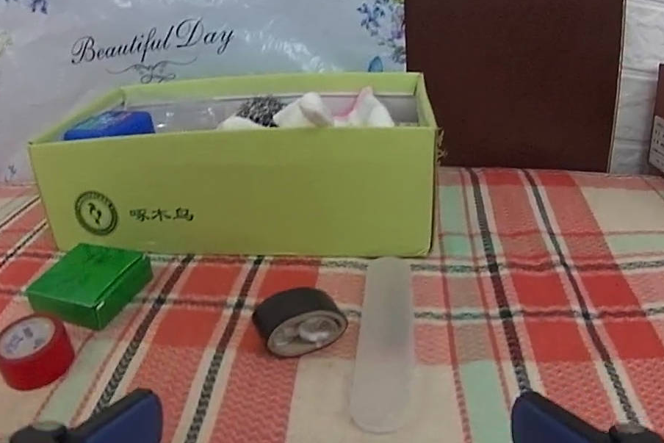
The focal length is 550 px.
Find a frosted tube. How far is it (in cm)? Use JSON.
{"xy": [383, 370], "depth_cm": 26.5}
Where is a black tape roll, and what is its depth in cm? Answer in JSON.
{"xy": [302, 320], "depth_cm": 26.9}
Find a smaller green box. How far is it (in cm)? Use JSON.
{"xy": [89, 284], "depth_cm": 30.4}
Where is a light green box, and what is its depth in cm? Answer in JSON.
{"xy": [310, 191], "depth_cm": 33.4}
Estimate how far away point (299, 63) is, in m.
0.473
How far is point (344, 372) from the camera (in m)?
0.266
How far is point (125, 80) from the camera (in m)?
0.491
